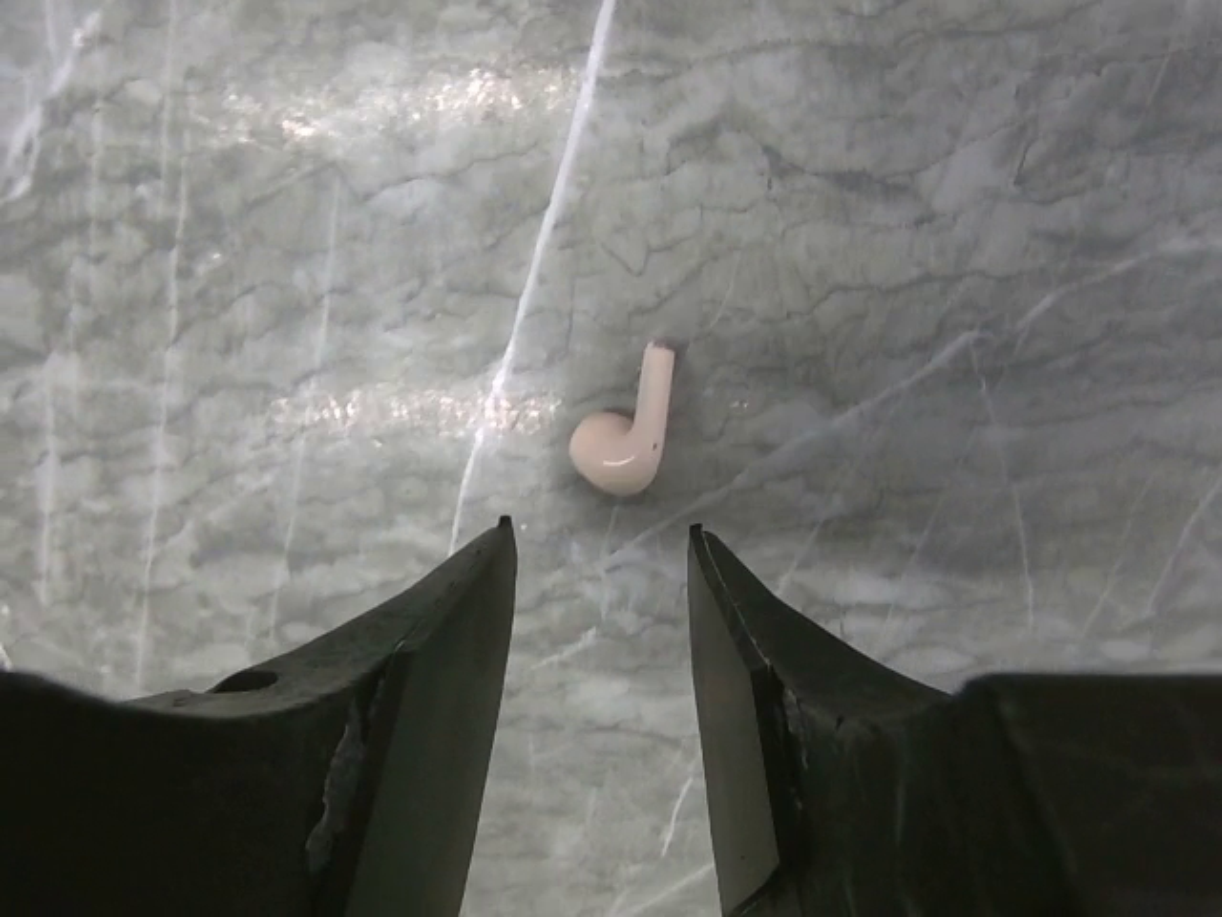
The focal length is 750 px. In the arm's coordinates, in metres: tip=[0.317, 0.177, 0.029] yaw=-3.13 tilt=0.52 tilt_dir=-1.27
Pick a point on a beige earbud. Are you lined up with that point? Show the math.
Beige earbud: pixel (613, 449)
Spot straight below the gripper: (616, 504)
Error right in the picture ≈ 0.000 m
Error up in the picture ≈ 0.015 m
Picture right, in the arm's axes = (cos(yaw), sin(yaw)) = (cos(-3.13), sin(-3.13)) = (-1.000, -0.012)
Picture up, in the arm's axes = (-sin(yaw), cos(yaw)) = (0.012, -1.000)
Move = error right × picture right + error up × picture up = 0.000 × (-1.000, -0.012) + 0.015 × (0.012, -1.000) = (0.000, -0.015) m
Goal = tip + move = (0.317, 0.177) + (0.000, -0.015) = (0.317, 0.162) m
Length of the move = √(0.000² + (-0.015)²) = 0.015 m
Lined up (within 0.02 m)? 0.015 < 0.02, so yes
